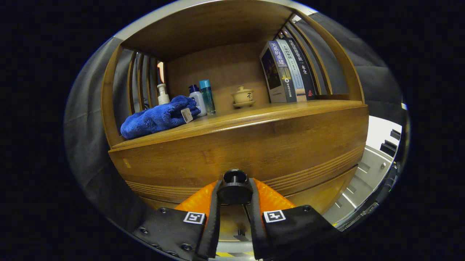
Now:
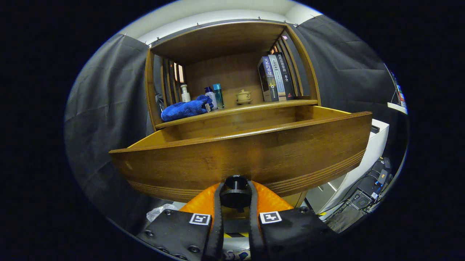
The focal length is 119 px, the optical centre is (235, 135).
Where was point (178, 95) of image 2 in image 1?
[154, 98]
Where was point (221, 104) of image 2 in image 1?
[212, 108]
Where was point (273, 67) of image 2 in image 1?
[285, 54]
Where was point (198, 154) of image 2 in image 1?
moved
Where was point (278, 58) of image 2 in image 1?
[289, 44]
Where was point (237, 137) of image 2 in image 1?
moved
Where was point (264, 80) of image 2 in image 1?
[271, 73]
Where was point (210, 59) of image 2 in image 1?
[198, 51]
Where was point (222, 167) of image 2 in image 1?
moved
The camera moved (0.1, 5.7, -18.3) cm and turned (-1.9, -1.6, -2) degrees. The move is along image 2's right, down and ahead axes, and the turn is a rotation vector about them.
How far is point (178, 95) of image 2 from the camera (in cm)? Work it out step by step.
Match in image 1: (154, 98)
Lens distortion: too large to triangulate
Depth by eye ≈ 54.3 cm
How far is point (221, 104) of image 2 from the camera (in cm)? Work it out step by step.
Match in image 1: (212, 108)
Lens distortion: too large to triangulate
Depth by eye ≈ 61.7 cm
